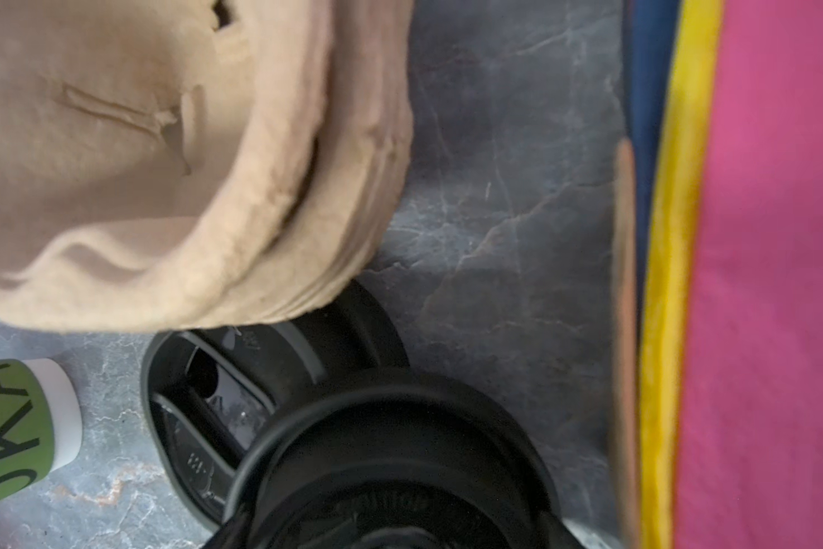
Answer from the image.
For the brown cup carrier, what's the left/right correction for the gripper? 6.0 cm left
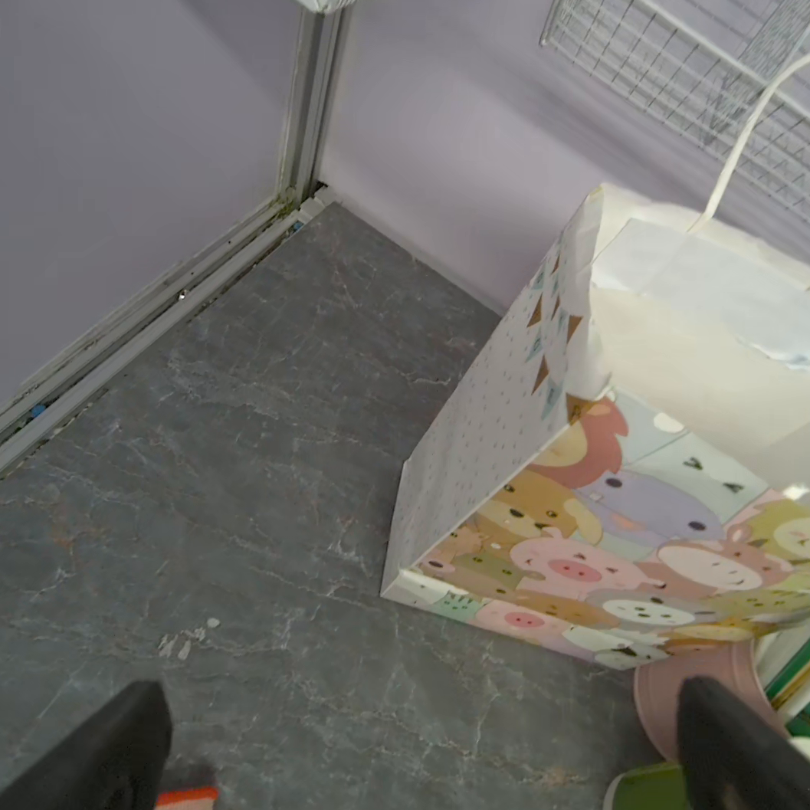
For the bag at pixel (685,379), what's the left/right correction for the gripper? 17.2 cm right
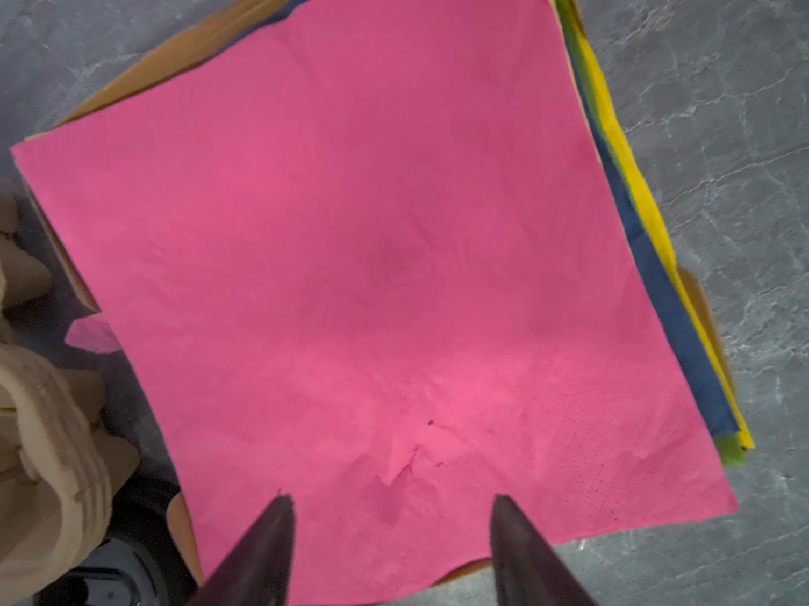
For the pink paper sheet at pixel (337,224), what's the left/right correction for the gripper? 2.0 cm left
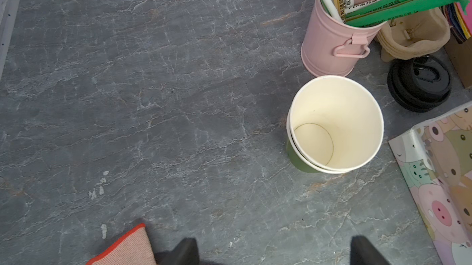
For the paper cup at pixel (336,122), what's the left/right correction for the gripper? 8.6 cm right
